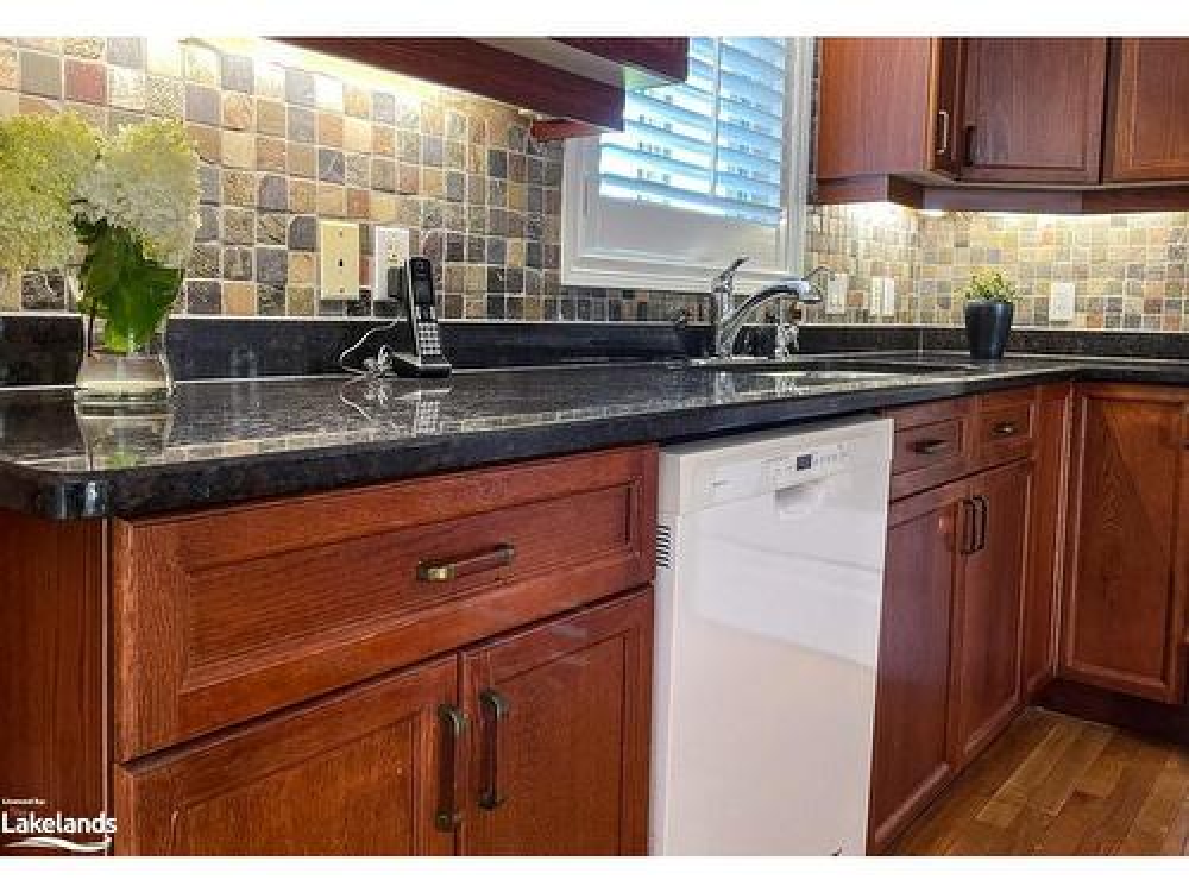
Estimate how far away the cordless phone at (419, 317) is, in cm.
166.7
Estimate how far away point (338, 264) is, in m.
1.634
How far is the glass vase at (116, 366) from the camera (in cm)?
111.0
